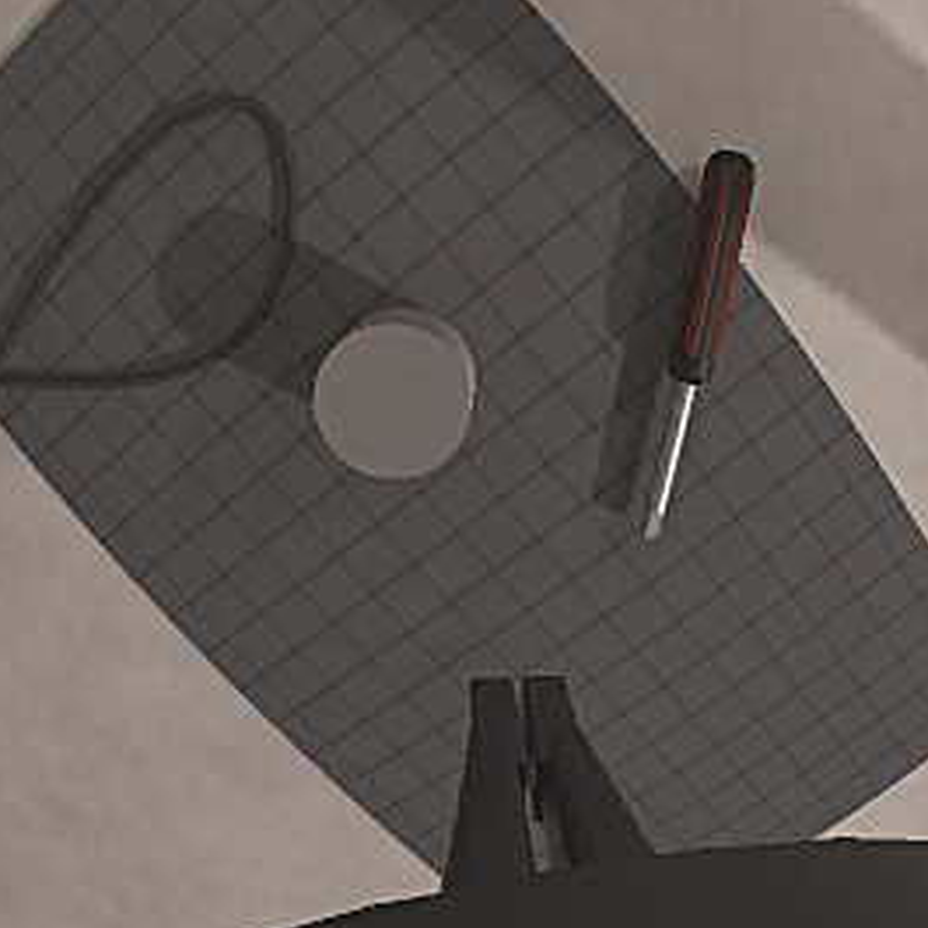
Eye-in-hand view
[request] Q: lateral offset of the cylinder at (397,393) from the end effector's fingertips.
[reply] left 0.02 meters
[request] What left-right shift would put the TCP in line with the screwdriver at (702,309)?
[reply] right 0.08 meters
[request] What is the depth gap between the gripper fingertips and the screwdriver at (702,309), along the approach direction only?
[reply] 0.17 meters
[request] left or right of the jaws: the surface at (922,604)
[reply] right
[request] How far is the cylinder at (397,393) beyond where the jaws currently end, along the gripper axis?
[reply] 0.16 meters
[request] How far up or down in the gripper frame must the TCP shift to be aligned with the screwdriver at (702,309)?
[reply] up 0.04 meters
